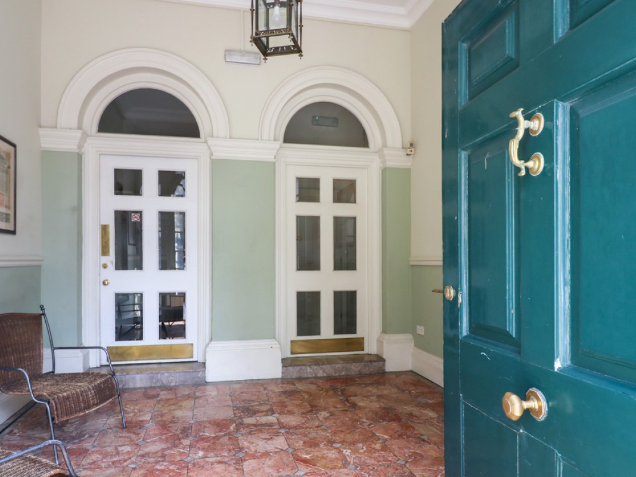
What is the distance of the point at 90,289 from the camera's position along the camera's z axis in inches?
161

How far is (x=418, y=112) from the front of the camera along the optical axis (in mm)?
4462

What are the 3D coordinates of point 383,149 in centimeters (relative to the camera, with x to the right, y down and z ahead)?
(70, -96, 456)

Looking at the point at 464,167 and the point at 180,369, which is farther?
the point at 180,369

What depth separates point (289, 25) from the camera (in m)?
2.42

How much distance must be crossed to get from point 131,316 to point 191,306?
0.58 m

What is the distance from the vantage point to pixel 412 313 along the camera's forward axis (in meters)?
4.58

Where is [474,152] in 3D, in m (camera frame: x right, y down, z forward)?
(0.50, -0.27, 1.35)

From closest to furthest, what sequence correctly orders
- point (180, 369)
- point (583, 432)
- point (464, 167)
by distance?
point (583, 432), point (464, 167), point (180, 369)

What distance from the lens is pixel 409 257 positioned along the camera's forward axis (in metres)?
4.60

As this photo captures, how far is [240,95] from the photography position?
4.26 m

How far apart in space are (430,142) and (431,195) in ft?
1.72

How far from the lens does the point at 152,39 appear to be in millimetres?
4096

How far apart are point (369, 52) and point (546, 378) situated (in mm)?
4266

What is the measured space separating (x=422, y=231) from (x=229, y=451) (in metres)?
2.73

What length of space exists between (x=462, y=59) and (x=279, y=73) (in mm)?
3248

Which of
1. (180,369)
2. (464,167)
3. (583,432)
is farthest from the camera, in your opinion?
(180,369)

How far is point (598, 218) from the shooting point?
85 cm

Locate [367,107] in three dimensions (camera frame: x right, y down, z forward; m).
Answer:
(0.55, -1.45, 4.69)

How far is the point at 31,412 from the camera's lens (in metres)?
3.37

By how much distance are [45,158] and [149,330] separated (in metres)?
1.88
